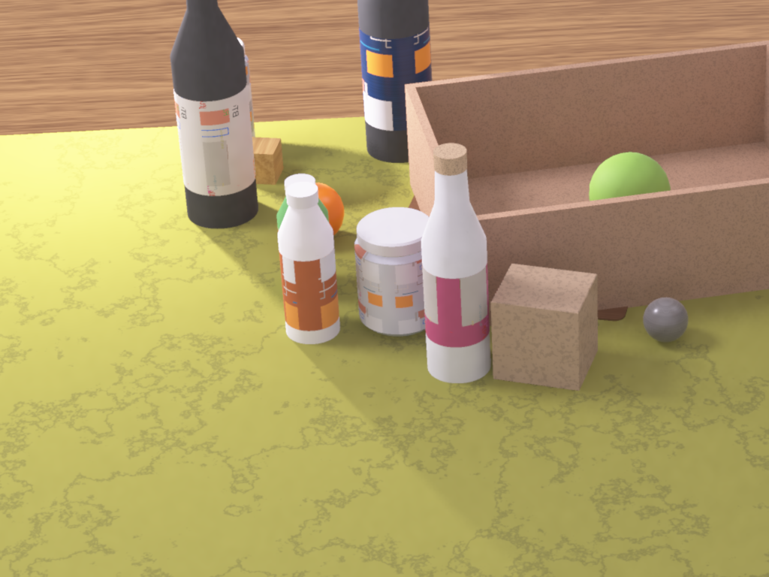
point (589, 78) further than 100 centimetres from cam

yes

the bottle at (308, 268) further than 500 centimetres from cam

no

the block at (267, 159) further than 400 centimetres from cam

no

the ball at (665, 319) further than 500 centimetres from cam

no

